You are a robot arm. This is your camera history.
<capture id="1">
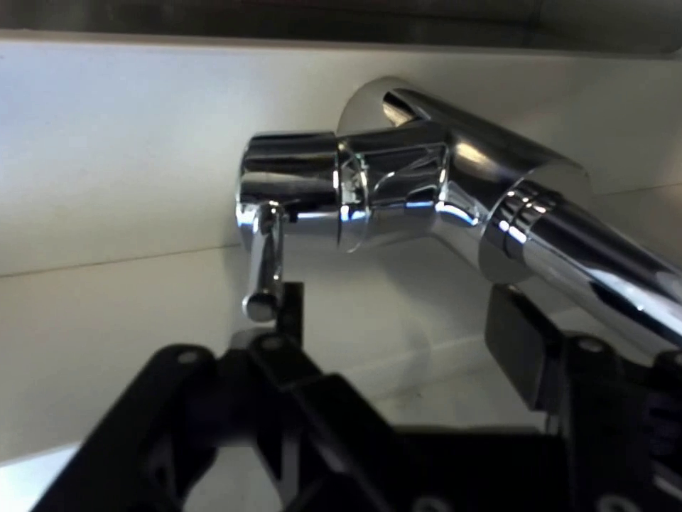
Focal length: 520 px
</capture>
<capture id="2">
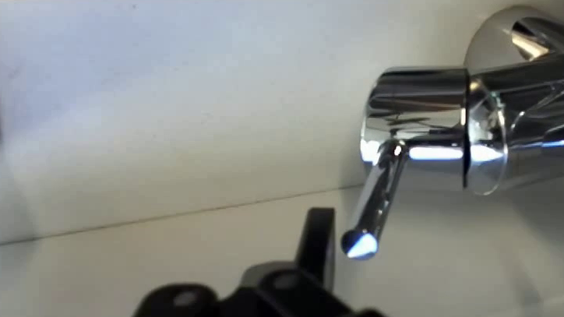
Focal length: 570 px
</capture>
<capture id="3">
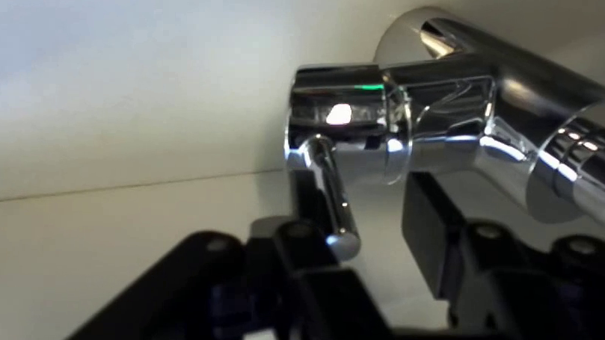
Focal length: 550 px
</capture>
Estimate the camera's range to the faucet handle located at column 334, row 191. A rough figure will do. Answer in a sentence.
In camera coordinates, the faucet handle located at column 334, row 191 has a depth of 0.17 m.
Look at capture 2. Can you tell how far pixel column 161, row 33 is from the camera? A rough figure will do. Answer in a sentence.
Pixel column 161, row 33 appears at a camera distance of 0.22 m.
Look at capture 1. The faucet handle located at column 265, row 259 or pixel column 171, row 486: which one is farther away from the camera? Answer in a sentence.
In terms of distance to the camera, between the faucet handle located at column 265, row 259 and pixel column 171, row 486 the larger belongs to the faucet handle located at column 265, row 259.
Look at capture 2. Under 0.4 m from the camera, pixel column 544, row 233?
Yes
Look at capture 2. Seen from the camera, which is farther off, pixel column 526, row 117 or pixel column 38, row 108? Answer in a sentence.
Of the pair pixel column 526, row 117 and pixel column 38, row 108, the one farther out is pixel column 38, row 108.
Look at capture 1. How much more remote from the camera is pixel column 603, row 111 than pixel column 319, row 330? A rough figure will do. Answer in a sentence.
Pixel column 603, row 111 is farther from the camera than pixel column 319, row 330 by 0.14 m.
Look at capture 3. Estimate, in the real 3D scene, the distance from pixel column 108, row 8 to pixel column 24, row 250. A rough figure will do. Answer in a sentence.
The straight-line distance between pixel column 108, row 8 and pixel column 24, row 250 is 0.10 m.
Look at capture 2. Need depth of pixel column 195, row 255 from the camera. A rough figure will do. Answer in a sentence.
Looking through the camera, pixel column 195, row 255 is about 0.24 m away.
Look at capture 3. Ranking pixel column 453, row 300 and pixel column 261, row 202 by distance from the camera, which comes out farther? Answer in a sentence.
Of pixel column 453, row 300 and pixel column 261, row 202, the more distant from the viewpoint is pixel column 261, row 202.
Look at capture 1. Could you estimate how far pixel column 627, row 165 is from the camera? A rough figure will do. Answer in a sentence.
Pixel column 627, row 165 is at a depth of 0.41 m.
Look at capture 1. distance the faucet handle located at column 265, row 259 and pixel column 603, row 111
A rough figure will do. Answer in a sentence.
The segment joining the faucet handle located at column 265, row 259 and pixel column 603, row 111 has a length of 0.30 m.
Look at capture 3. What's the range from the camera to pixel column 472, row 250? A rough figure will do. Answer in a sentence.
Looking through the camera, pixel column 472, row 250 is about 0.13 m away.
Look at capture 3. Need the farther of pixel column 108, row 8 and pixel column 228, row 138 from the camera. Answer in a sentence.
Of pixel column 108, row 8 and pixel column 228, row 138, the more remote from the camera is pixel column 228, row 138.
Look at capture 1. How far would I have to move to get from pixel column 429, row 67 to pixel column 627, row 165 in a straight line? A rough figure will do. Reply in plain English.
Straight-line distance, pixel column 429, row 67 to pixel column 627, row 165: 0.22 m.
